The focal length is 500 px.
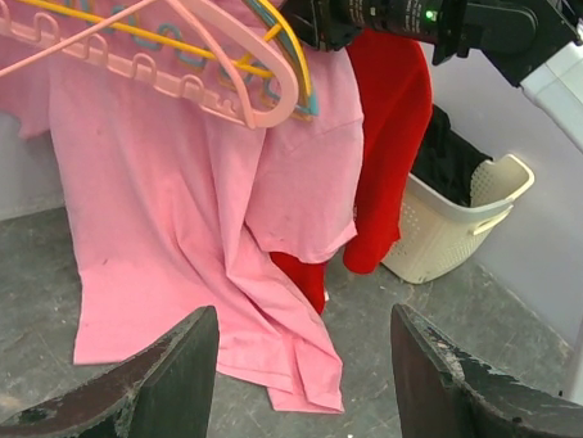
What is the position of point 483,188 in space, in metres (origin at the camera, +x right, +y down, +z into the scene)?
(0.372, -0.059, 0.960)

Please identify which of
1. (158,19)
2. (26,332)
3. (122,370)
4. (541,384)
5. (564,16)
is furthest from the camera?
(541,384)

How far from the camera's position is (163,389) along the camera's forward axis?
3.56 inches

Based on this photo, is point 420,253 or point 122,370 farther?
point 420,253

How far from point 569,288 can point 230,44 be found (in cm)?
77.7

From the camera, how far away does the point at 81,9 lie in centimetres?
46.3

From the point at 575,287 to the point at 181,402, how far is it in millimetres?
956

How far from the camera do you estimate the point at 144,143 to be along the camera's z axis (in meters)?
0.644

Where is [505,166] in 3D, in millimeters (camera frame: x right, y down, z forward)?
(398, -98, 923)

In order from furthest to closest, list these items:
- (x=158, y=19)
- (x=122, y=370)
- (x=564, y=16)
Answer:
(x=158, y=19) > (x=564, y=16) > (x=122, y=370)

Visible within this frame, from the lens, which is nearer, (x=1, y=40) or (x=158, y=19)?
(x=158, y=19)

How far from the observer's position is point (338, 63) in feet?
1.683

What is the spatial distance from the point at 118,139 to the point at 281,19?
302mm

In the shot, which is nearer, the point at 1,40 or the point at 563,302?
the point at 1,40

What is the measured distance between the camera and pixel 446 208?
2.474ft

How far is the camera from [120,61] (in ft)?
1.529

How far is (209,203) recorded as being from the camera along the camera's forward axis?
675 millimetres

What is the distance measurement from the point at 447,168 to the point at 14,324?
0.742 metres

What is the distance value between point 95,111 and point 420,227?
50.1 cm

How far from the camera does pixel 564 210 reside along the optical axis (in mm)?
868

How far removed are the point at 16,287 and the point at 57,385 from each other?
16.9 centimetres

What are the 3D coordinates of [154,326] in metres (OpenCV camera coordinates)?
(-0.189, 0.150, 0.692)

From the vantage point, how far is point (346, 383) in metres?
0.702
